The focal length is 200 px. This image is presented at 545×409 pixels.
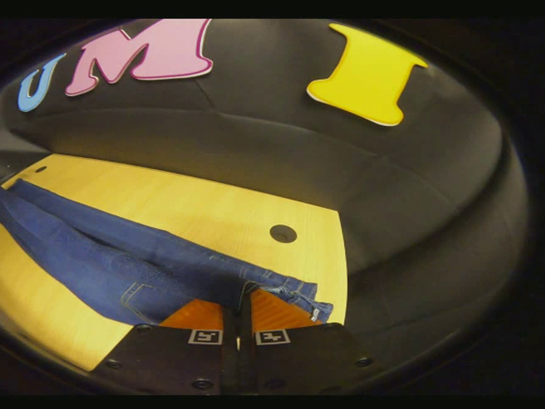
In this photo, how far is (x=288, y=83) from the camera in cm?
21.5

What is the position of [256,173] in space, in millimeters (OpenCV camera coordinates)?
(-29, -68, 369)

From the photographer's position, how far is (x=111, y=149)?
33.7cm

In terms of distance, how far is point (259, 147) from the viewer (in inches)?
12.55

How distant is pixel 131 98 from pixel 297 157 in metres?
0.32

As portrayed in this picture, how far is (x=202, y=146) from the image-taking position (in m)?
0.33

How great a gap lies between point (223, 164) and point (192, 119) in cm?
11.7

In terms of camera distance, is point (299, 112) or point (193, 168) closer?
point (299, 112)

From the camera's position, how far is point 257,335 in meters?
0.07

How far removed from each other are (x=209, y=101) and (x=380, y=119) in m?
0.26

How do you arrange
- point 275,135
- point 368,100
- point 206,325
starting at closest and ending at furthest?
point 206,325 → point 368,100 → point 275,135

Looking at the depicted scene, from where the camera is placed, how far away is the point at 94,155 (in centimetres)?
35.1

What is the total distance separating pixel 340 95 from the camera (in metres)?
0.22

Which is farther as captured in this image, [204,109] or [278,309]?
[204,109]

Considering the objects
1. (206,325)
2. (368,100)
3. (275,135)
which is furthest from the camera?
(275,135)

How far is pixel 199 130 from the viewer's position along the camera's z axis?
296 mm

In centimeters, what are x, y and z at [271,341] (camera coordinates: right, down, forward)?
(0.3, 6.1, 6.1)

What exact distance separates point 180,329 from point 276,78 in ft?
0.97

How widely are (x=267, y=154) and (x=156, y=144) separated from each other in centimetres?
22.6

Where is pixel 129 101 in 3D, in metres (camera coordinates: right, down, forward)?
(-0.242, -0.218, 0.236)

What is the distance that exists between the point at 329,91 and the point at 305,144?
0.11 meters

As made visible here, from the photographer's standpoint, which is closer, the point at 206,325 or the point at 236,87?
the point at 206,325

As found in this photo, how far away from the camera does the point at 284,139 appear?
298 mm
